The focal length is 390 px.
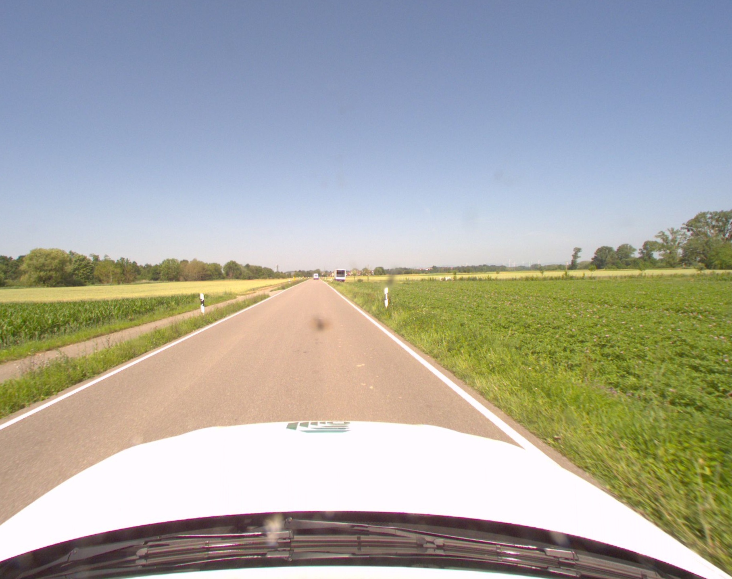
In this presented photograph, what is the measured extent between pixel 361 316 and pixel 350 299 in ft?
32.1

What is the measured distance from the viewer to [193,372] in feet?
20.5

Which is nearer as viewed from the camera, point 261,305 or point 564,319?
point 564,319

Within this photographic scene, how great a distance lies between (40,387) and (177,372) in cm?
190

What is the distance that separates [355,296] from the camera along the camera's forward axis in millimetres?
23623

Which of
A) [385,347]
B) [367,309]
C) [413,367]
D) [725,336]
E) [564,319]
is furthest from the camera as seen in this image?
[367,309]

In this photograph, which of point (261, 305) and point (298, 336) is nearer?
point (298, 336)

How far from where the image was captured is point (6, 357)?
8.94 m

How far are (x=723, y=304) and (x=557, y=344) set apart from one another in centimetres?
1888

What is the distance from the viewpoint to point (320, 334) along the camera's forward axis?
33.0 feet

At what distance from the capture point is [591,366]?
6846mm

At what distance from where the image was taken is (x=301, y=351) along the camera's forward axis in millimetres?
7814

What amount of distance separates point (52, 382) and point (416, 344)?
661 cm

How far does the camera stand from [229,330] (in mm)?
11285

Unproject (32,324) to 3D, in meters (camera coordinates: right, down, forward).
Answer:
(-11.03, 1.14, 11.54)

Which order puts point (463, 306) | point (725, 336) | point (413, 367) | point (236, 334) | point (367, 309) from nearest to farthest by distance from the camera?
1. point (413, 367)
2. point (236, 334)
3. point (725, 336)
4. point (367, 309)
5. point (463, 306)

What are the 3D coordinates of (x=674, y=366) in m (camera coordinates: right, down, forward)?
(4.91, 1.22, 7.19)

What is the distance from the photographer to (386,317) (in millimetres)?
12765

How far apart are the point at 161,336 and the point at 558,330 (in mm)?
10745

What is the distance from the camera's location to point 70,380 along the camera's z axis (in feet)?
18.8

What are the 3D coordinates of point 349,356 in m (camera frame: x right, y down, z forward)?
(-0.36, 1.22, 7.34)

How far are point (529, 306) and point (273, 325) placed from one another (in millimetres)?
13381

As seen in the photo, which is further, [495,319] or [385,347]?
[495,319]
